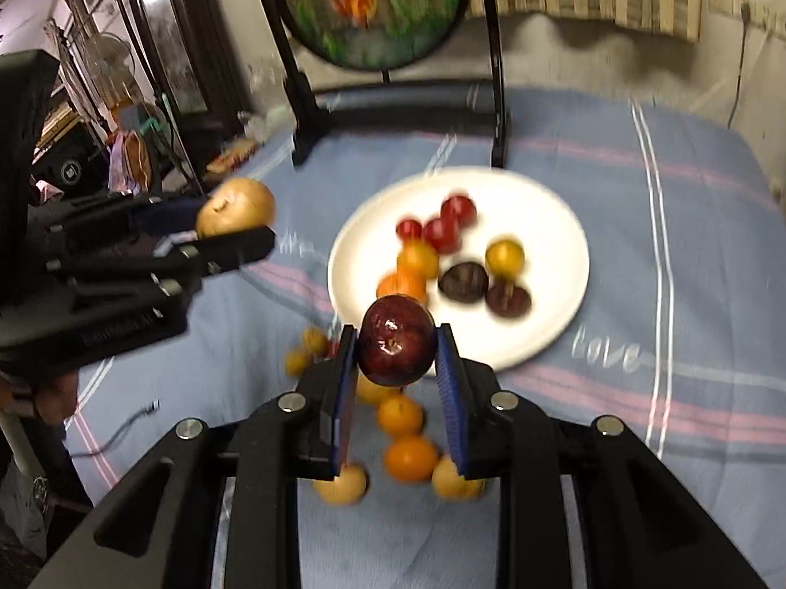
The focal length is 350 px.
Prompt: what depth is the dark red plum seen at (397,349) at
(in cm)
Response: 11 centimeters

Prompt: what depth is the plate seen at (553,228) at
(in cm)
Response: 34 centimeters

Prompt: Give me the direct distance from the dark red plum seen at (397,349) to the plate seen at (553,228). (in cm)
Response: 29 centimeters

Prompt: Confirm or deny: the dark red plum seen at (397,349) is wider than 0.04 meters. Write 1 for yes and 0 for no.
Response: 0

